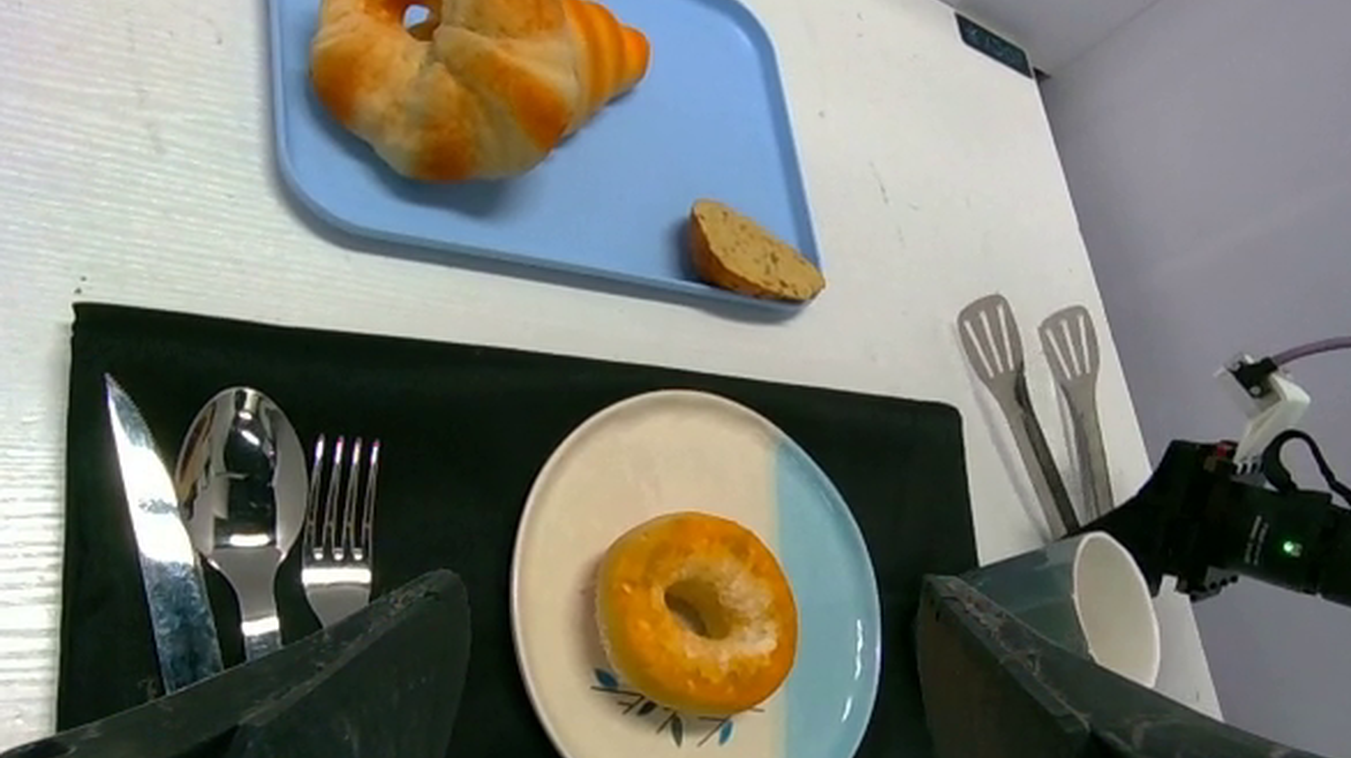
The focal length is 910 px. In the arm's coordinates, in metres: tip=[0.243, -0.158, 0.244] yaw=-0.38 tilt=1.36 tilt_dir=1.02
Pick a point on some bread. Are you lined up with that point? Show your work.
Bread: pixel (741, 259)
Spot straight below the gripper: (307, 744)
Offset right in the image ≈ 0.164 m
Offset up in the image ≈ 0.265 m
Image right, in the arm's axes = (cos(yaw), sin(yaw)) = (cos(-0.38), sin(-0.38)) = (0.929, -0.371)
Image up, in the arm's axes = (-sin(yaw), cos(yaw)) = (0.371, 0.929)
Move = offset right × image right + offset up × image up = 0.164 × (0.929, -0.371) + 0.265 × (0.371, 0.929) = (0.251, 0.185) m
New position = tip + move = (0.243, -0.158) + (0.251, 0.185) = (0.494, 0.027) m
Distance to move = √(0.251² + 0.185²) = 0.312 m
Lined up (within 0.02 m)? 0.312 ≥ 0.02, so no
